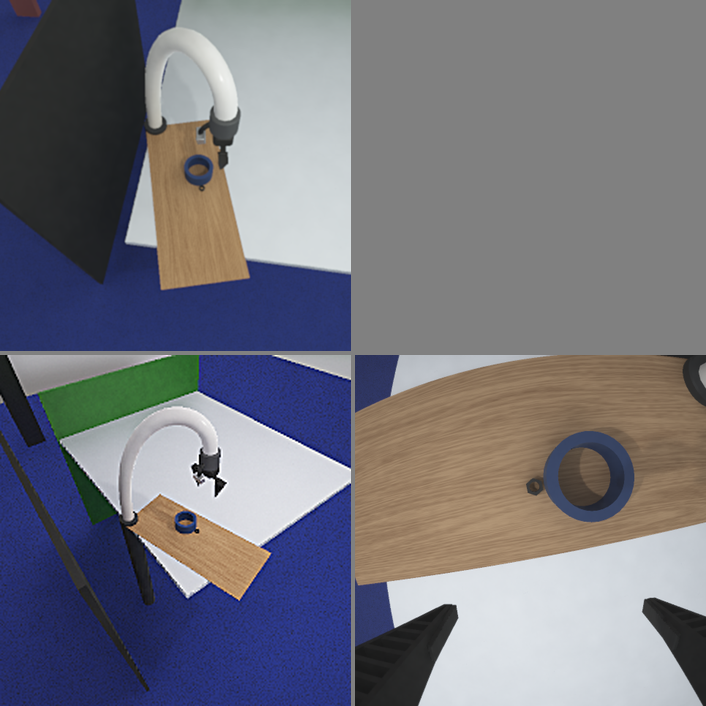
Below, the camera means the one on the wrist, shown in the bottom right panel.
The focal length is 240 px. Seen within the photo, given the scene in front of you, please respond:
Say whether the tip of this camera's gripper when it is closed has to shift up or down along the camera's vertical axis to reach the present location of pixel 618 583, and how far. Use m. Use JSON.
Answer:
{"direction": "down", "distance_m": 0.043}

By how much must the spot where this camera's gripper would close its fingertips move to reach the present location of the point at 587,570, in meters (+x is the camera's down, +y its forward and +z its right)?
(0.020, 0.228, 0.070)

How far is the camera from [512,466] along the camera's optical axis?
29.6 centimetres

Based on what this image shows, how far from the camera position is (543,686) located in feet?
1.24

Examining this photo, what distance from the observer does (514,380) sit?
271 millimetres

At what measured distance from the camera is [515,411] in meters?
0.28

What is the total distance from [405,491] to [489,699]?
39.8 centimetres

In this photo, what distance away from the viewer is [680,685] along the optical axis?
39.8 cm

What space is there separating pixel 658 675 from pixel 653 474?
15.55 inches

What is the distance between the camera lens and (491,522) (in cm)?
31.0

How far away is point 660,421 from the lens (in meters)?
0.28

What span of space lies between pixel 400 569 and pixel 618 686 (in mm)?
446

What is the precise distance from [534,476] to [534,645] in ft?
0.84

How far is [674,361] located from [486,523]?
1.238 feet

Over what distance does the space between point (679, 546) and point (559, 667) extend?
280mm

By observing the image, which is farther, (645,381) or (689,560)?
(689,560)

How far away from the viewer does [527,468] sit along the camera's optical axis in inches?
11.67

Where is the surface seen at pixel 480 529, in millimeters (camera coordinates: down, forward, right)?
(-1, 312, -65)

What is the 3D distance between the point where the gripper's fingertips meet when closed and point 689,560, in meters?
0.34

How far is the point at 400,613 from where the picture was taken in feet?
1.12

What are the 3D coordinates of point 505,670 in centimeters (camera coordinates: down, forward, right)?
(24.1, 36.7, -4.4)

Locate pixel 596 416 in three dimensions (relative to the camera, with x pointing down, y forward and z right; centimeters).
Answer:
(-14.8, 28.3, 8.5)
